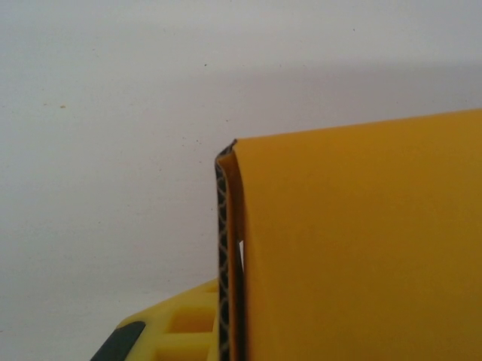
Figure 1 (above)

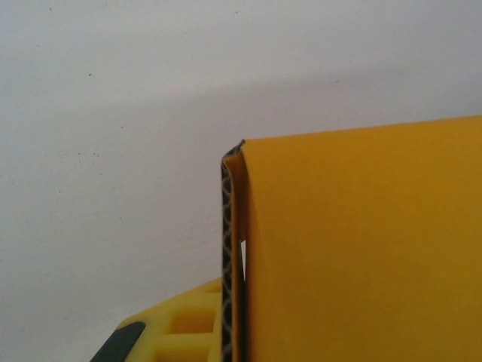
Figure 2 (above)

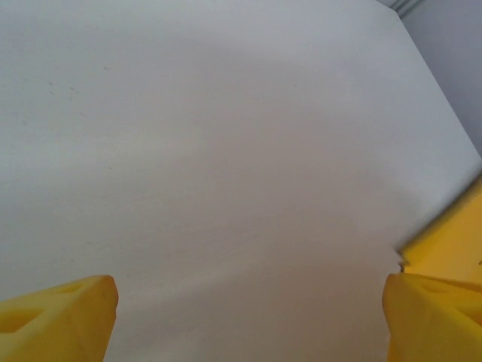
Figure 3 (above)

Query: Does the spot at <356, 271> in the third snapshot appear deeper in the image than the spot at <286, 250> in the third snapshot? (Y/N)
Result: Y
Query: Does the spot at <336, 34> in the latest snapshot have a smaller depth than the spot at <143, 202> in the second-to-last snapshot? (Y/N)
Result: N
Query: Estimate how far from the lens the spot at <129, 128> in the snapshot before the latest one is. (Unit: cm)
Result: 21.4 centimetres
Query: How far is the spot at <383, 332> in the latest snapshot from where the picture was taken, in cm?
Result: 22.3 centimetres
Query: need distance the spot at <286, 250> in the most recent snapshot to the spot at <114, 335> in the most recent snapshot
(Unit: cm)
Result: 11.7 centimetres
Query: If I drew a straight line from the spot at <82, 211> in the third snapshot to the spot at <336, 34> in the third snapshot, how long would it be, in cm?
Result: 40.3 centimetres
